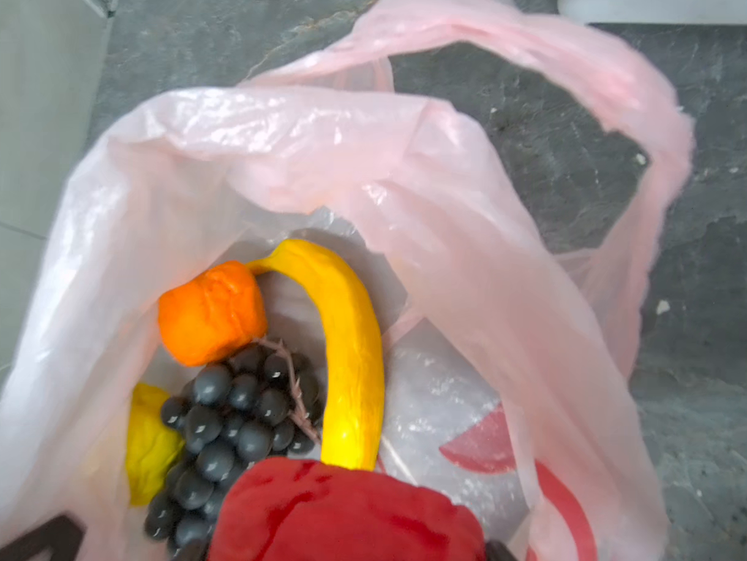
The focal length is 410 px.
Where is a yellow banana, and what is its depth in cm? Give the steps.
Pixel: (354, 411)
Opposite edges: (292, 239), (376, 459)
Span in pixels = √((376 - 292)² + (459 - 239)²) = 235 px
Real span ≈ 13.4 cm
Depth = focal length · real span / span in pixels = 410 · 13.4 / 235 = 23.4 cm
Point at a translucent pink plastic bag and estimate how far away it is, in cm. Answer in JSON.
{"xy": [305, 152], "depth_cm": 11.4}
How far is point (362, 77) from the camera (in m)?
0.12
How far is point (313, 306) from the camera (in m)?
0.27
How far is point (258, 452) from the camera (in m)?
0.21
